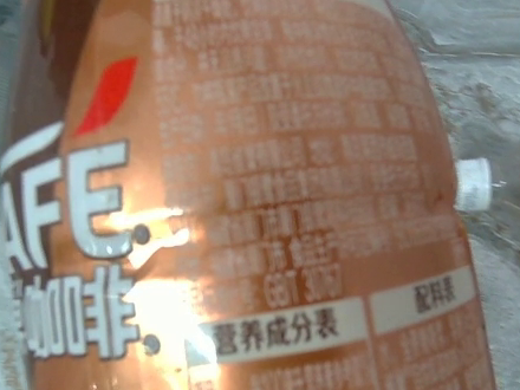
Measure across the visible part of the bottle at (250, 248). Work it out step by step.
Actual size ≈ 6.2 cm
Edge pixels: (15, 285), (458, 216)
Size in pixels = √((458 - 15)² + (285 - 216)²) = 448 px
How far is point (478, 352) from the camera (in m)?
0.064
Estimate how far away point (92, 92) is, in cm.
5.5
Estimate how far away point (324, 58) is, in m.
0.060
